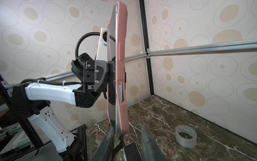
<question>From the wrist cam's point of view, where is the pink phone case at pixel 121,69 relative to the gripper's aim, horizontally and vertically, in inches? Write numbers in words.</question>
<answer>Zero inches left and two inches up</answer>
